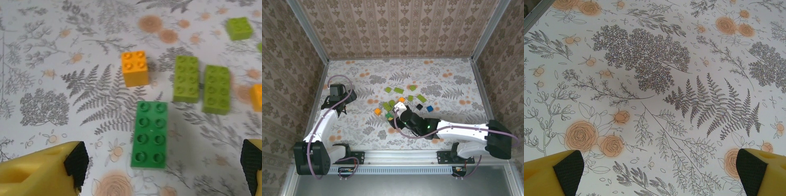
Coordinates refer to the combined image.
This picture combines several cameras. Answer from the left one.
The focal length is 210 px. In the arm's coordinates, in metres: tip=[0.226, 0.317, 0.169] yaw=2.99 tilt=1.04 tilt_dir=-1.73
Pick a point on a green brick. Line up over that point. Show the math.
Green brick: at (151, 134)
Spot straight below the gripper: (162, 185)
Error right in the image ~ -0.010 m
Error up in the image ~ 0.039 m
Image right, in the arm's axes = (cos(yaw), sin(yaw)) = (cos(2.99), sin(2.99)) = (-0.989, 0.151)
Image up, in the arm's axes = (-sin(yaw), cos(yaw)) = (-0.151, -0.989)
Move = error right * image right + error up * image up = -0.010 * (-0.989, 0.151) + 0.039 * (-0.151, -0.989) = (0.004, -0.040) m
Target = tip + move = (0.226, 0.317) + (0.004, -0.040) = (0.230, 0.277) m
Distance to move = sqrt(0.004**2 + (-0.040)**2) = 0.040 m
Lined up to begin with (within 0.02 m)? 0.040 >= 0.02, so no
